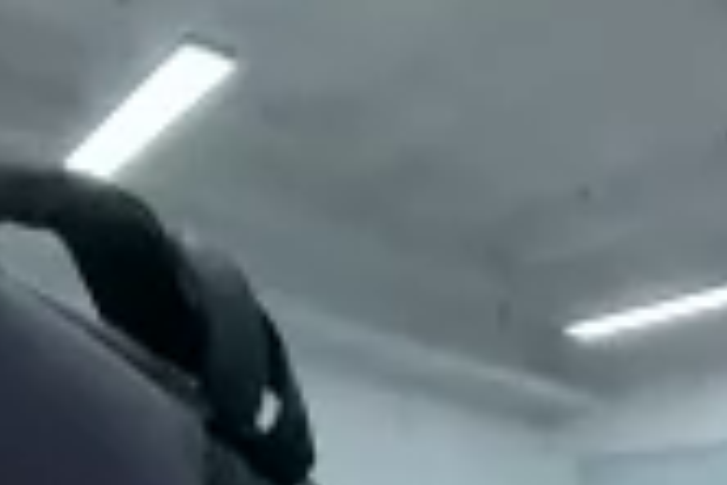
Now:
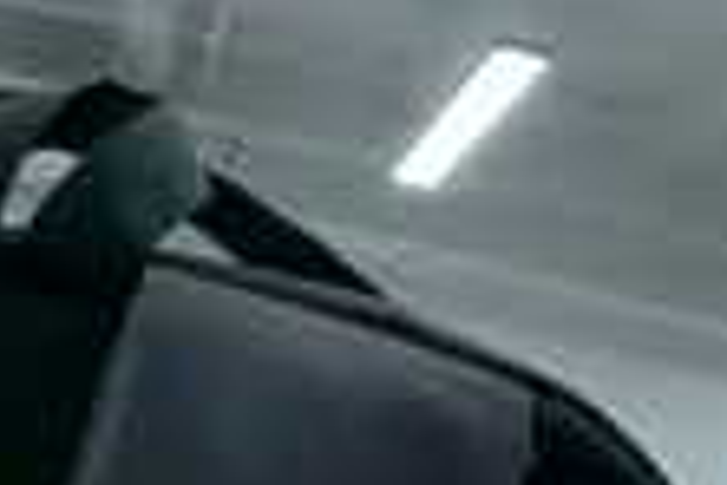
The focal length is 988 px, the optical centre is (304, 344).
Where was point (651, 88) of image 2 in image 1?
[326, 102]
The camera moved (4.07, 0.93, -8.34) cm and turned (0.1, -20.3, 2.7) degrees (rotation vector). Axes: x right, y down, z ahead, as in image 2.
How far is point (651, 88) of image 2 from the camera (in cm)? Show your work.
Same point in image 1: (326, 102)
Lens distortion: too large to triangulate
Depth by eye ≈ 464.7 cm
